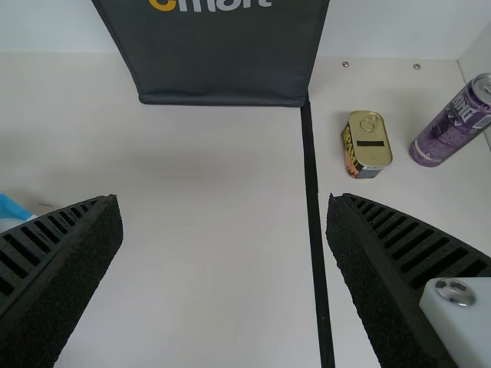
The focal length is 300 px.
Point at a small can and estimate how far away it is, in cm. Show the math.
Position in the image: (365, 142)
Opposite edges: (362, 111), (370, 177)
Size in the image = sqrt((370 - 362)^2 + (177 - 111)^2) = 66 px
Real size ≈ 10.9 cm
Depth = focal length * real size / size in the image = 300 * 10.9 / 66 = 49.5 cm
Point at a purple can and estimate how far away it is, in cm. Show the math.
Position in the image: (466, 116)
Opposite edges: (444, 109), (474, 137)
Size in the image = sqrt((474 - 444)^2 + (137 - 109)^2) = 41 px
Real size ≈ 5.5 cm
Depth = focal length * real size / size in the image = 300 * 5.5 / 41 = 40.2 cm
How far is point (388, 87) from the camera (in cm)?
56.3
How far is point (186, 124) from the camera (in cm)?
52.1
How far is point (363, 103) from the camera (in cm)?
54.6
